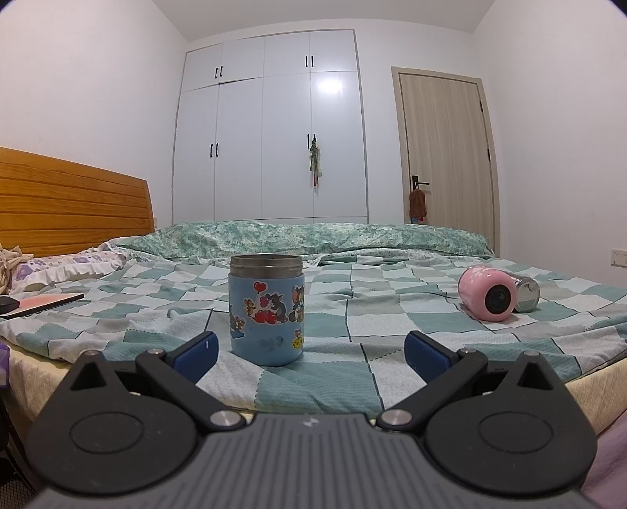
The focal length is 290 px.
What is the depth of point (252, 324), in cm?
28.3
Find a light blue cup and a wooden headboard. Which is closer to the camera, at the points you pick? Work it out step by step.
Light blue cup: pixel (266, 285), depth ≈ 28.0 cm
Wooden headboard: pixel (79, 193), depth ≈ 122.1 cm
Depths: 28.0 < 122.1
Closer to the camera: light blue cup
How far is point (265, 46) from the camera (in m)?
2.262
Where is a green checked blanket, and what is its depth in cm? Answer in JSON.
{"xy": [362, 303], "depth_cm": 54.6}
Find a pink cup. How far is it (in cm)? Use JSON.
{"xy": [486, 290], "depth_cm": 38.4}
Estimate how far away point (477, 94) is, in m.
2.167
